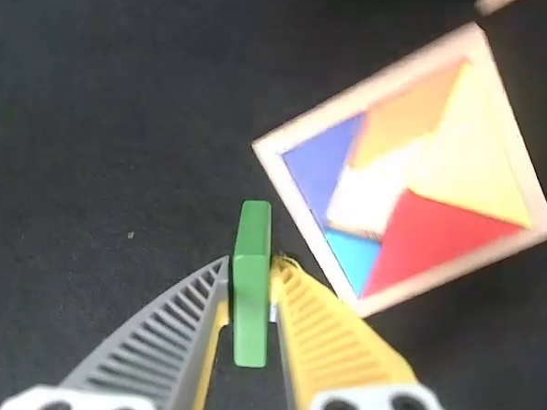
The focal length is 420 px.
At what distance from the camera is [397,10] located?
198 mm

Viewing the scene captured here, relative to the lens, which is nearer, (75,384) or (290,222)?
(75,384)

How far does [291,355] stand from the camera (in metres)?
0.091

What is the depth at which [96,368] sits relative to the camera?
81 millimetres

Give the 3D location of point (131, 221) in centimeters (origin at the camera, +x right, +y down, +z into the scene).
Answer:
(-8.2, 1.0, 23.8)

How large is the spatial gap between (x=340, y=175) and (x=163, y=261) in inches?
4.49

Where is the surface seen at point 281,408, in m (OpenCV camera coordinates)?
(0.005, 0.136, 0.282)

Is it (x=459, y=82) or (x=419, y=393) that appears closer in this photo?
(x=419, y=393)

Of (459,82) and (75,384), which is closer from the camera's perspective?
(75,384)

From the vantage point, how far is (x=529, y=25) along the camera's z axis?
19.9cm

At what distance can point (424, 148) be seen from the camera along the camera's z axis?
21.5 centimetres

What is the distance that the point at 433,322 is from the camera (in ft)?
0.839

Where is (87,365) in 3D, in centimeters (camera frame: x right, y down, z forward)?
(-3.6, 3.1, 8.1)

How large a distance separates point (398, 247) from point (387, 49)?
103 mm

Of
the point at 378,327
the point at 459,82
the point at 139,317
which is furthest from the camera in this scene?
the point at 378,327

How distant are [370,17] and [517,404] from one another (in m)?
0.257

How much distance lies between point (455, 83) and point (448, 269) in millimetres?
102

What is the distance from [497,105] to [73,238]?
239 mm

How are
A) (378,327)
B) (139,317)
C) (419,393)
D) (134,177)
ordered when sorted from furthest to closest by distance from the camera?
(378,327), (134,177), (139,317), (419,393)

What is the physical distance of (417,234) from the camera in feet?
0.760

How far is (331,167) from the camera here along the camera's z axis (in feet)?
0.714

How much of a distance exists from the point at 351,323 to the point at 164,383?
43 mm

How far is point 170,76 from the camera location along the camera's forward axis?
0.212m
